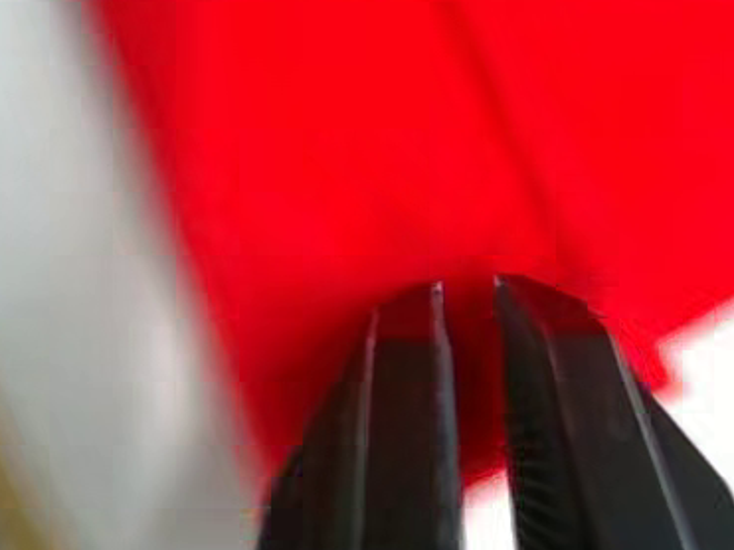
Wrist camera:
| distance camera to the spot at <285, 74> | 97 millimetres. |
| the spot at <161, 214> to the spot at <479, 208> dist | 38 millimetres. |
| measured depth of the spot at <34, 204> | 93 millimetres. |
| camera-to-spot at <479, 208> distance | 97 millimetres. |
